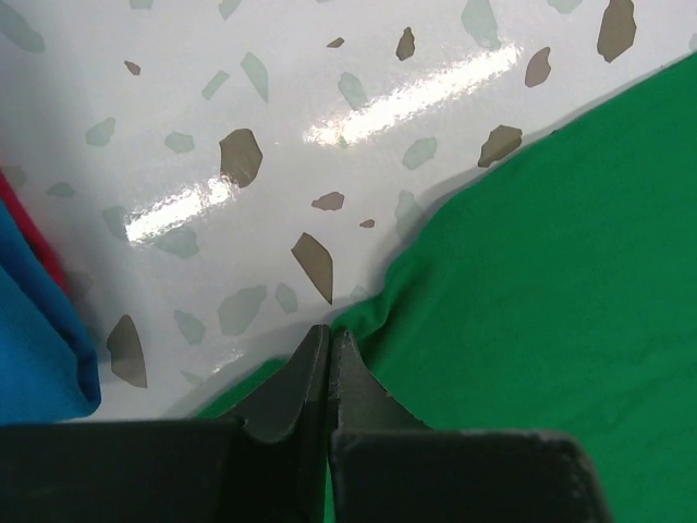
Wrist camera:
(1) depth from camera for the red cloth shirt seen at (x=28, y=223)
I need it in inches. Return JSON.
Solution: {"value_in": 5}
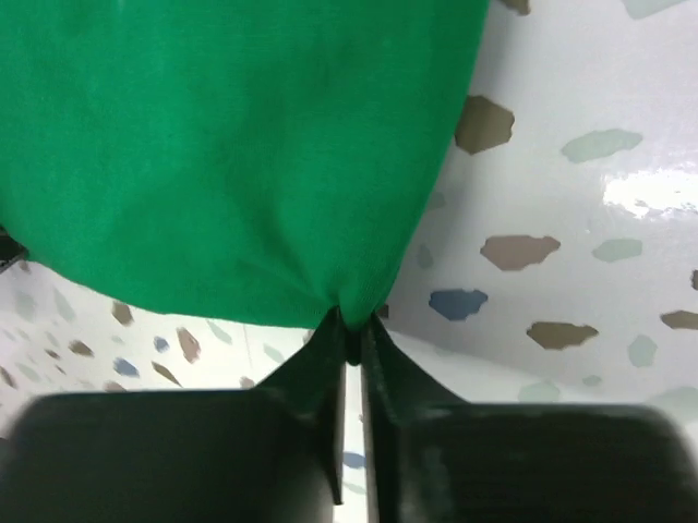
(2) depth from camera for pixel (x=604, y=179)
I need it in inches. Return JSON.
Solution: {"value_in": 4}
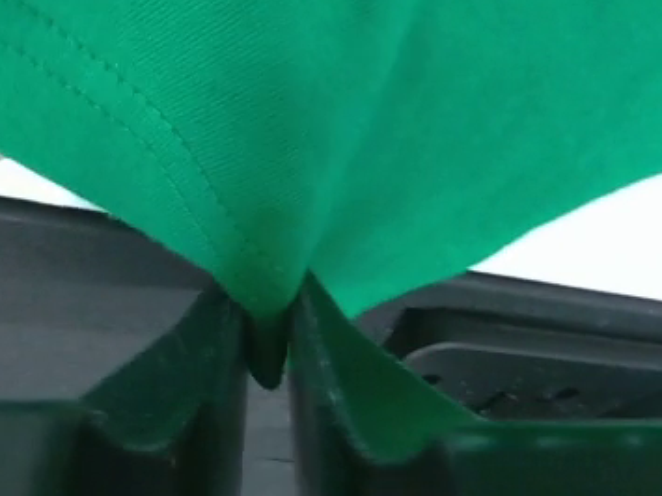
(3) depth from camera for pixel (x=226, y=153)
I need it in inches. Return JSON.
Solution: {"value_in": 5}
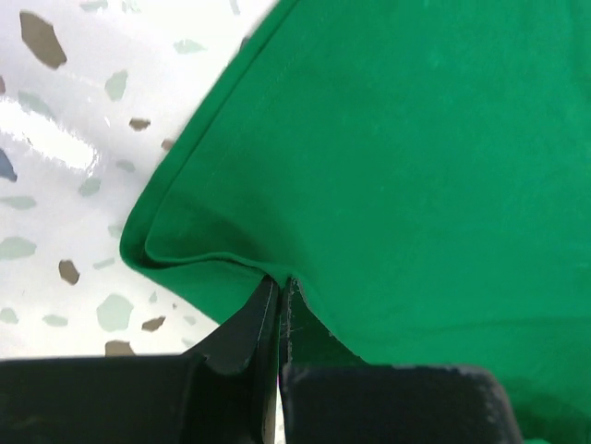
(4) depth from camera for the cloth seen at (x=388, y=157)
I need it in inches. Return JSON.
Solution: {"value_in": 8}
